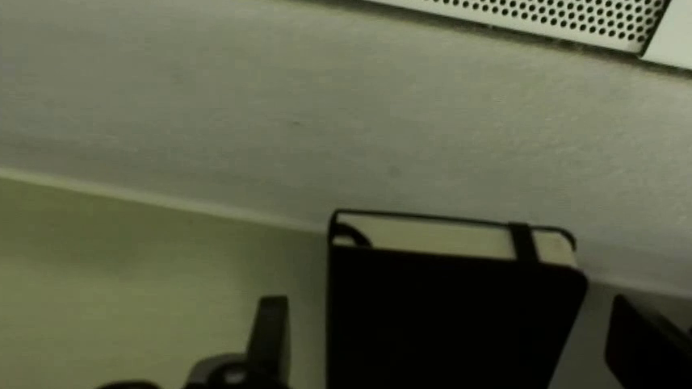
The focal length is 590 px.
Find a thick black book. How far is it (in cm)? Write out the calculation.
Location: (455, 291)
Opposite edges: (328, 324), (564, 343)
Size in the image = √((564 - 328)² + (343 - 324)²) = 237 px
Actual size ≈ 7.2 cm
Distance from the camera = focal length × actual size / size in the image = 590 × 7.2 / 237 = 17.9 cm
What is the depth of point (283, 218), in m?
0.172
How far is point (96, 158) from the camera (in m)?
0.179
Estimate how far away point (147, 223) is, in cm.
17.5
